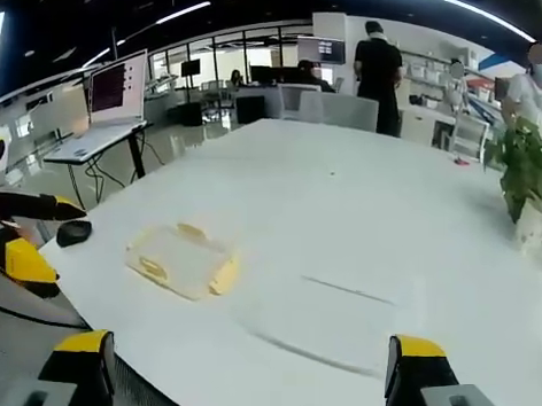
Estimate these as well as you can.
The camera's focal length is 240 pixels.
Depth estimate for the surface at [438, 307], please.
25.9 centimeters
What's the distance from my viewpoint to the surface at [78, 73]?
358.4 centimeters
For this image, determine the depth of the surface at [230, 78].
498.2 centimeters
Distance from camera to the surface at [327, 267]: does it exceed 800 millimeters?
nope
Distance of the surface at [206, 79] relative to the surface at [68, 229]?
560.6 centimeters
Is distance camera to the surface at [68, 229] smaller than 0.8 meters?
yep
